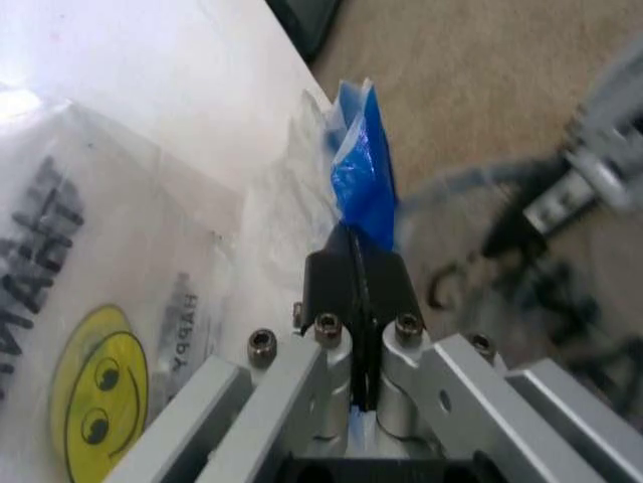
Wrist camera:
depth at the surface at <43, 182> - 0.272 metres
measured depth of the surface at <195, 320> - 0.374 metres
estimated depth of the surface at <161, 290> - 0.359 metres
lens-to-surface at <126, 270> distance - 0.329 metres
the surface at <46, 444> depth from viewpoint - 0.248 metres
the surface at <44, 180> depth (from camera) - 0.273 metres
